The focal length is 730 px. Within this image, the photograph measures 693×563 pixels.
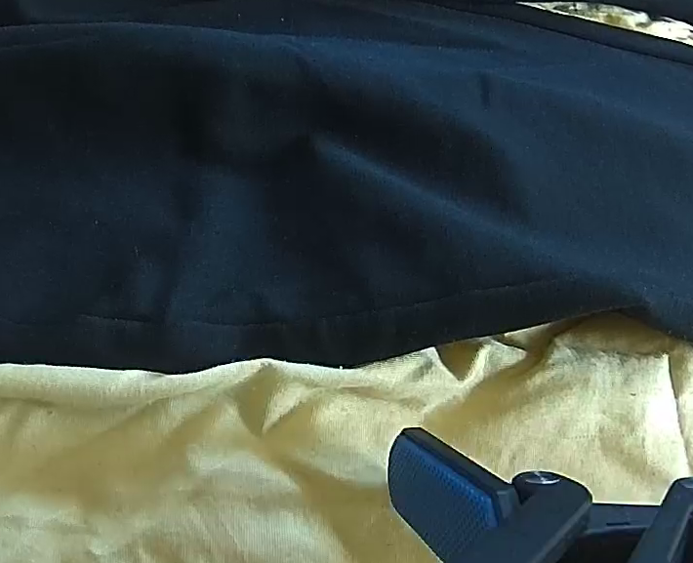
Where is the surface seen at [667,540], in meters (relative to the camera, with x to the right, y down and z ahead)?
(0.044, 0.034, 0.086)

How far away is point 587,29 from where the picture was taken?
0.30 meters

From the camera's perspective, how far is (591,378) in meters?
0.19

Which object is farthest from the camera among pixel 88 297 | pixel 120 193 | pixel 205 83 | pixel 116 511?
pixel 205 83

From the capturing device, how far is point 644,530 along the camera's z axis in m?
0.10

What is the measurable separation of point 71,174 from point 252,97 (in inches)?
2.44

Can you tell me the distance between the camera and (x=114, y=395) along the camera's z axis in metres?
0.16

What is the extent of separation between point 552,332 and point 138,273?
11.2cm

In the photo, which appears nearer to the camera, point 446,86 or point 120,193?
point 120,193

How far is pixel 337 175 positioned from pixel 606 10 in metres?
0.20

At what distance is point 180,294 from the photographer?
0.596 ft

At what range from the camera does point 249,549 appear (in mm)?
155

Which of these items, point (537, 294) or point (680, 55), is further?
point (680, 55)

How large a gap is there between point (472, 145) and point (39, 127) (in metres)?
0.14

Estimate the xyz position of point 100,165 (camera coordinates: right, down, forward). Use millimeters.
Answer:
(-75, -36, 211)

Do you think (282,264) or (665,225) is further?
(665,225)

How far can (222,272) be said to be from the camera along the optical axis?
18.9cm

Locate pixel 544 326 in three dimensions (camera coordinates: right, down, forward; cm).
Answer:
(5.4, 1.2, 19.3)

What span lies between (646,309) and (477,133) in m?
0.08

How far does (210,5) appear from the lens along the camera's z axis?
0.904 feet

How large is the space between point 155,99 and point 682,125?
202 mm

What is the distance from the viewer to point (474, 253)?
195 mm

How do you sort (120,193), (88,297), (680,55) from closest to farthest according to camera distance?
(88,297), (120,193), (680,55)
